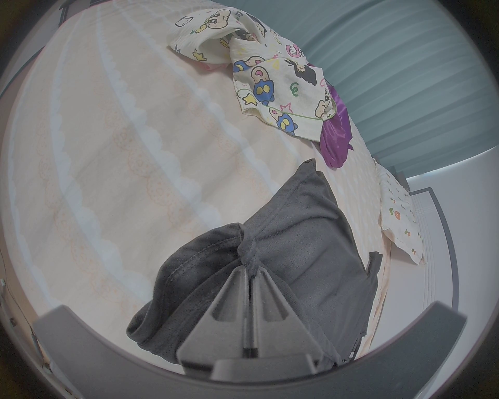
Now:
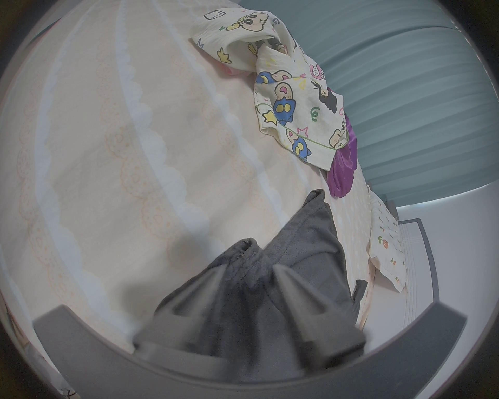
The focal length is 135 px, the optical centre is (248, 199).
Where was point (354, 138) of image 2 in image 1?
[344, 108]
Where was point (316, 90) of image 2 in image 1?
[291, 66]
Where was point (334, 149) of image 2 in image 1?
[321, 119]
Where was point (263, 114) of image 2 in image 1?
[243, 98]
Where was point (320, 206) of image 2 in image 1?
[310, 173]
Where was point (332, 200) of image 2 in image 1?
[329, 170]
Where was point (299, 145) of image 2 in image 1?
[284, 121]
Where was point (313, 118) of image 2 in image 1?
[294, 94]
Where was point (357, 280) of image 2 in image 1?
[370, 253]
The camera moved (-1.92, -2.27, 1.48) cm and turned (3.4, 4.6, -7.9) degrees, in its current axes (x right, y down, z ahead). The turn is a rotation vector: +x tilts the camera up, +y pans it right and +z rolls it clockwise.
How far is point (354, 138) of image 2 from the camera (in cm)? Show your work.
Match in image 1: (344, 108)
Lens distortion: too large to triangulate
Depth ≈ 24.5 cm
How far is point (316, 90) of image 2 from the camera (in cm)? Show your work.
Match in image 1: (291, 66)
Lens distortion: too large to triangulate
Depth ≈ 14.6 cm
